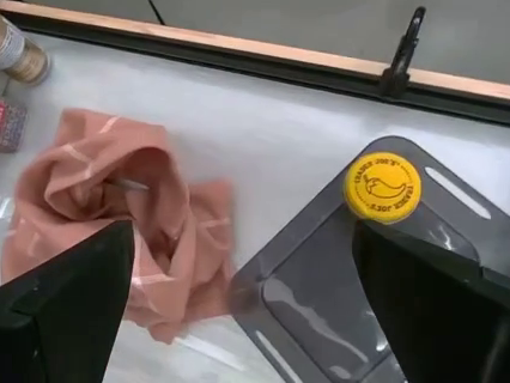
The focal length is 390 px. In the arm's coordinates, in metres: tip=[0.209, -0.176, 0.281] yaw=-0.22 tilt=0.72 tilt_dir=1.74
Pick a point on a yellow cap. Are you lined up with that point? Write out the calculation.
Yellow cap: at (383, 181)
Spot straight below the gripper: (316, 271)
Error right in the image ≈ 0.056 m
Error up in the image ≈ 0.056 m
Image right, in the arm's axes = (cos(yaw), sin(yaw)) = (cos(-0.22), sin(-0.22)) = (0.976, -0.218)
Image up, in the arm's axes = (-sin(yaw), cos(yaw)) = (0.218, 0.976)
Move = error right × image right + error up × image up = 0.056 × (0.976, -0.218) + 0.056 × (0.218, 0.976) = (0.067, 0.042) m
New position = tip + move = (0.209, -0.176) + (0.067, 0.042) = (0.276, -0.134) m
Length of the move = √(0.067² + 0.042²) = 0.079 m
Lined up (within 0.02 m)? 0.079 ≥ 0.02, so no
